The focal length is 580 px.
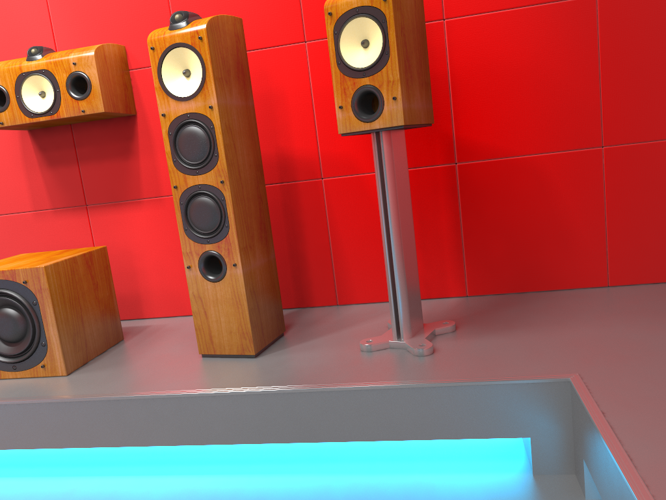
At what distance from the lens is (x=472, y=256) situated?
2.15m

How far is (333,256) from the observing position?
224 centimetres

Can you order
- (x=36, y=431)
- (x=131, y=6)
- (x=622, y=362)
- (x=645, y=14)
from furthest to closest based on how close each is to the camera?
(x=131, y=6), (x=645, y=14), (x=36, y=431), (x=622, y=362)

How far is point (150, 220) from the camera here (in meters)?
2.35

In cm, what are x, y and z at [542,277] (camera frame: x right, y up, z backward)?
(77, -10, -212)

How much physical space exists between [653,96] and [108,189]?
6.74 feet

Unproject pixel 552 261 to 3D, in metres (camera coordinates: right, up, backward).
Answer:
(0.80, -0.04, -2.10)

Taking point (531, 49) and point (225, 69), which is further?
point (531, 49)

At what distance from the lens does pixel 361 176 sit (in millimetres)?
2164

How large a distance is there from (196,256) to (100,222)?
2.70 feet

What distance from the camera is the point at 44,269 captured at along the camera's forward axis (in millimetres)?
1774

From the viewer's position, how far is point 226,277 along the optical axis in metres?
1.76

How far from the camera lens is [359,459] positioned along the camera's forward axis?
1603 millimetres

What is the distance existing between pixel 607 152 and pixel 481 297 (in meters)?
0.67

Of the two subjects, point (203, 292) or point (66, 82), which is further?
point (66, 82)

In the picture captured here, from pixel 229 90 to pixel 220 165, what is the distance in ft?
0.76

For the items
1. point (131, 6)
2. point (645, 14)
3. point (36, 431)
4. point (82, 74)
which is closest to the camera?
point (36, 431)

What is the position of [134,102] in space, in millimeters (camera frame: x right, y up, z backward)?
(-778, 577, -2258)

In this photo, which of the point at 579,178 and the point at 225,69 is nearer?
the point at 225,69

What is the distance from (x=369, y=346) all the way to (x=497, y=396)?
0.43 metres

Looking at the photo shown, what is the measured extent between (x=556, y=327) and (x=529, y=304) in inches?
10.2

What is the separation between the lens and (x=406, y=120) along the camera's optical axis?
155cm

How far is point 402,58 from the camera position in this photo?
1534 mm
